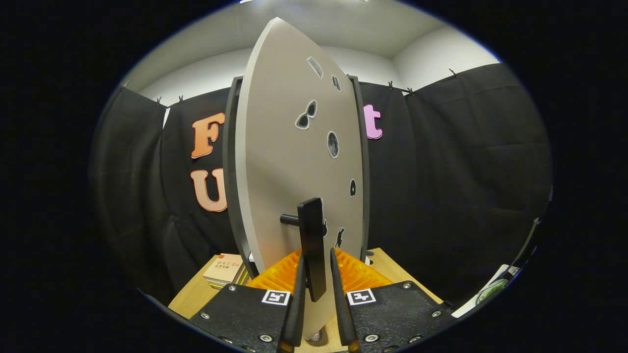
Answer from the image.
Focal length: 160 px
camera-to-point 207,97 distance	69 centimetres
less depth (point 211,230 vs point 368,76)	point 211,230
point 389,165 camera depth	93 centimetres
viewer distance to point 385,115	90 centimetres
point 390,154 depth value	92 centimetres
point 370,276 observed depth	9 centimetres
